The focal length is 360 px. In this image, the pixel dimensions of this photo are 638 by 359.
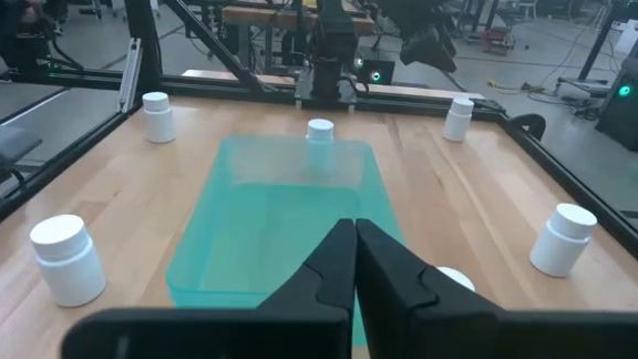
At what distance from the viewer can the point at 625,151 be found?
2751mm

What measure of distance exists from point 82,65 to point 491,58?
14.456 ft

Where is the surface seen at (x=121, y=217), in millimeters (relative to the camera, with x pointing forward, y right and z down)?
(394, -220, 43)

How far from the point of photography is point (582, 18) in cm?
414.8

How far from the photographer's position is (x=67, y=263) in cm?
27.5

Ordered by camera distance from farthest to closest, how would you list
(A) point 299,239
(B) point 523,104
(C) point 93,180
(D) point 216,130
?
(B) point 523,104, (D) point 216,130, (C) point 93,180, (A) point 299,239

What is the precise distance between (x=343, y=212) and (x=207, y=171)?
19.8 cm

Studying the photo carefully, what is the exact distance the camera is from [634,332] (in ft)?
0.112

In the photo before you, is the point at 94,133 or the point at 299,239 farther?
the point at 94,133

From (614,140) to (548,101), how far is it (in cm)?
75.5

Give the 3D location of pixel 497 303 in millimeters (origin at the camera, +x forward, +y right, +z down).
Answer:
(339, 170, 117)

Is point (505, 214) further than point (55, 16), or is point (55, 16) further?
point (55, 16)

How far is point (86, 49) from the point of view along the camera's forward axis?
3209 millimetres

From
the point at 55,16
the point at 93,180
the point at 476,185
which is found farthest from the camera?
the point at 55,16

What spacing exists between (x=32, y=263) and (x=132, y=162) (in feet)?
0.638

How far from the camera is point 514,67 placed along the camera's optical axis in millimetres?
3960

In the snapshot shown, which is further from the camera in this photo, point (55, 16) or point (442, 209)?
point (55, 16)

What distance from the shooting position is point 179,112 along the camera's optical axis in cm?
65.3

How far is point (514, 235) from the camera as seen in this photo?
42.9cm

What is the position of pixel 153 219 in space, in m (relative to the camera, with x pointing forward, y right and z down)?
(0.397, -0.185, 0.045)

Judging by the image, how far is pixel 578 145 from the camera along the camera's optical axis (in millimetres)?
2763

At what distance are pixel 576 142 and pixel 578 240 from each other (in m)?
3.070

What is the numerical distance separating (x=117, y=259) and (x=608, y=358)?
0.384 m
